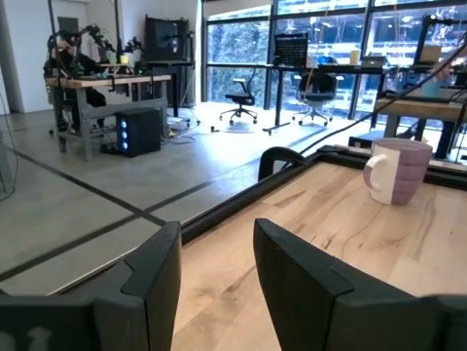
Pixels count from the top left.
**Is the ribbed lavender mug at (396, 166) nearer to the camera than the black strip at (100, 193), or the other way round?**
The ribbed lavender mug.

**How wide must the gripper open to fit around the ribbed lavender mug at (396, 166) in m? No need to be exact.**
0.1 metres.

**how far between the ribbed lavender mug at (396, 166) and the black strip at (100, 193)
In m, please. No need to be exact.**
2.3 metres.

